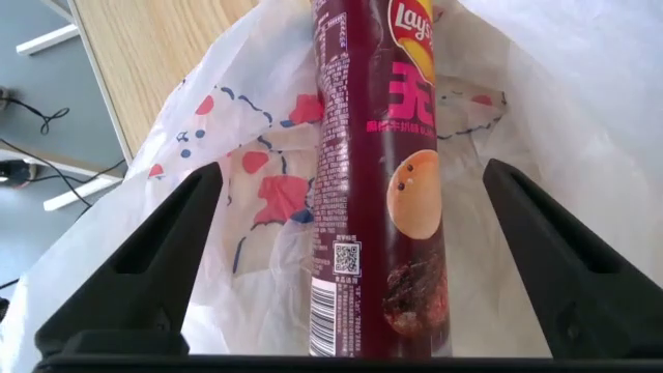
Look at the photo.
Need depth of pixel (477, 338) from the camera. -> 174 millimetres
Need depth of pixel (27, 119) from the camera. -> 1306 millimetres
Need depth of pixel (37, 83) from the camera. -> 1331 millimetres
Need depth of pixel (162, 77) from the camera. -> 219 millimetres
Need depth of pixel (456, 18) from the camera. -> 186 millimetres
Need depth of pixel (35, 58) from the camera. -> 1349 millimetres
